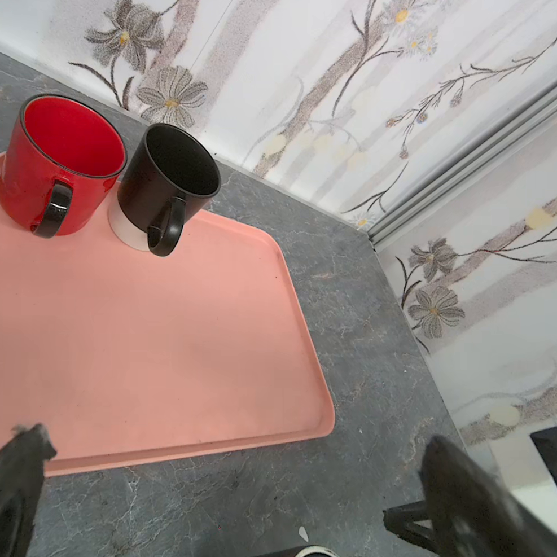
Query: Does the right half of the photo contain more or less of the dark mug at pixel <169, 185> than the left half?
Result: less
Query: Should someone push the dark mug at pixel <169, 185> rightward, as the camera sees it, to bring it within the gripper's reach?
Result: yes
